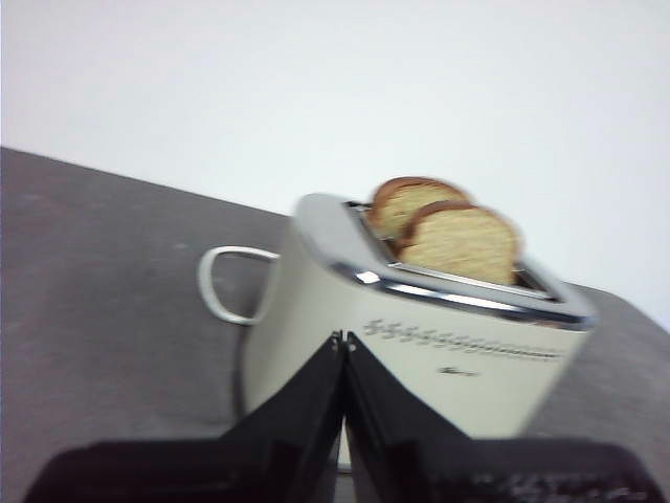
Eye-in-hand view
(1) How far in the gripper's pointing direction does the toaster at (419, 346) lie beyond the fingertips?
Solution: about 16.5 centimetres
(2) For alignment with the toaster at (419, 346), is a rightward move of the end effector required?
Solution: yes
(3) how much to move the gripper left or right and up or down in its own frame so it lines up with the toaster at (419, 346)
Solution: right: 5.2 centimetres and down: 10.1 centimetres
